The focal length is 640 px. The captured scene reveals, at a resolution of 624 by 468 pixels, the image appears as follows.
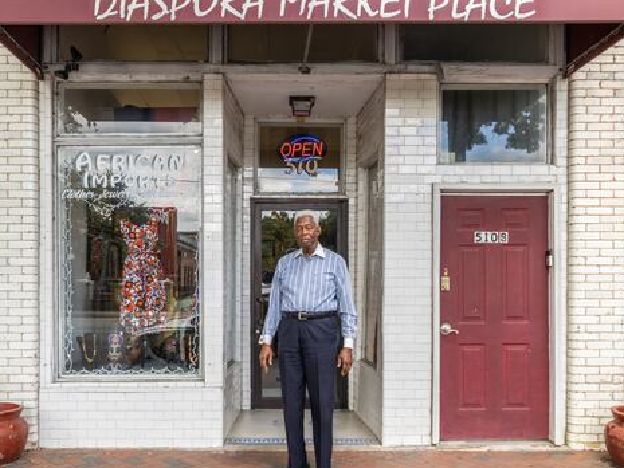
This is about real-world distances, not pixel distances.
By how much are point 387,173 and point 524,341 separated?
195cm

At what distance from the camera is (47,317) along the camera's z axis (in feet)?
18.3

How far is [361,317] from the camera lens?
686cm

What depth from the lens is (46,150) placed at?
558cm

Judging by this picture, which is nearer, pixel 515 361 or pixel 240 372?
pixel 515 361

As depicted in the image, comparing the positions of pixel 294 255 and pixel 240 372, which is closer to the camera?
pixel 294 255

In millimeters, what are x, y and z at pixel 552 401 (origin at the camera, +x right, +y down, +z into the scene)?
(2124, 1485, 5758)

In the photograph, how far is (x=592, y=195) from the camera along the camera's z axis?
5.67m

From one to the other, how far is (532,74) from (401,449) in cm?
351

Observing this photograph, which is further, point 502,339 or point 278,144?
point 278,144

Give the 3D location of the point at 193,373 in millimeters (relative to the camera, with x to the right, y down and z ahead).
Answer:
(-1056, 1247, 5710)

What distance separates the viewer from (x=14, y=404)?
5.39 metres

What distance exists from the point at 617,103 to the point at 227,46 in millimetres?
3476

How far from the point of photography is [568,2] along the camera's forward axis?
4675 mm

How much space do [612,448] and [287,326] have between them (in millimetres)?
2811

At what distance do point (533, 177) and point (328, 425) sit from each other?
2821mm

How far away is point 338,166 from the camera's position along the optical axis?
706cm

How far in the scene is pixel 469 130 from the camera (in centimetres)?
589

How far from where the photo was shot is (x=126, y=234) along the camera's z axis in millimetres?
5787

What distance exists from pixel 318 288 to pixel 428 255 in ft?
4.15

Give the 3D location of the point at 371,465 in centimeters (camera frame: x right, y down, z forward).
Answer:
(48, 188, 523)
